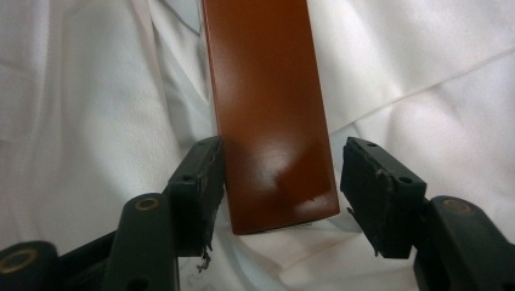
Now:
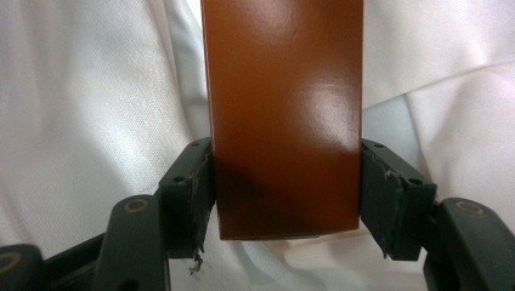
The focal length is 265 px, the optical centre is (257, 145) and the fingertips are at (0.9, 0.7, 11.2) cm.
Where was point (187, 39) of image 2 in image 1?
[177, 94]
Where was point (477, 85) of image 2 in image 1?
[401, 110]
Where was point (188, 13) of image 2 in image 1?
[178, 75]
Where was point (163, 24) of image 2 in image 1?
[159, 83]
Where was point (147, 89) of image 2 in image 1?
[151, 129]
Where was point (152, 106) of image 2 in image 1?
[155, 143]
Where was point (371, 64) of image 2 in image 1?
[324, 103]
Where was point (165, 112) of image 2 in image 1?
[166, 148]
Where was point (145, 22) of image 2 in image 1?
[147, 79]
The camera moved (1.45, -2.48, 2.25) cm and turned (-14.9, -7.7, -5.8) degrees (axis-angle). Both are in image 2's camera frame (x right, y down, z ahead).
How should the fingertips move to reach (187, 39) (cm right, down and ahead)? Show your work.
Same point in image 1: (177, 94)
Lens distortion: small
Corrected for the turn = (177, 94) rotated by (14.9, 7.7, 5.8) degrees = (219, 13)
Parallax in x = 219 - 187 = 32 px
Pixels from centre = 219 - 257 = -38 px
Depth = (focal length * move right - pixels from centre * move ahead) / parallax = (265 * 1.45 - (-38) * 2.25) / 32 = (384.25 - (-85.5)) / 32 = 469.75 / 32 = 14.7 cm
Right of the camera = (x - centre x) * depth / focal length = (187 - 257) * 14.7 / 265 = -3.9 cm
Down from the camera = (y - centre y) * depth / focal length = (39 - 145) * 14.7 / 265 = -5.9 cm
From the fingertips = (right, down, depth) - fingertips = (-3.9, -5.9, 14.7) - (0.9, 0.7, 11.2) = (-4.8, -6.6, 3.5) cm
Between the fingers? no
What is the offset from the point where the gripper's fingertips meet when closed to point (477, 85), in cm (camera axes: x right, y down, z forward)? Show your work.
Same point in image 1: (401, 110)
Lens distortion: small
Corrected for the turn = (401, 110) rotated by (14.9, 7.7, 5.8) degrees = (471, 48)
Parallax in y = 48 - 85 = -37 px
Pixels from centre = 48 - 145 = -97 px
Depth = (focal length * move down - pixels from centre * move ahead) / parallax = (265 * (-2.48) - (-97) * 2.25) / (-37) = (-657.2 - (-218.25)) / (-37) = -438.95 / (-37) = 11.9 cm
Right of the camera = (x - centre x) * depth / focal length = (477 - 257) * 11.9 / 265 = 9.9 cm
Down from the camera = (y - centre y) * depth / focal length = (85 - 145) * 11.9 / 265 = -2.7 cm
From the fingertips = (right, down, depth) - fingertips = (9.9, -2.7, 11.9) - (0.9, 0.7, 11.2) = (9.0, -3.4, 0.7) cm
Between the fingers? no
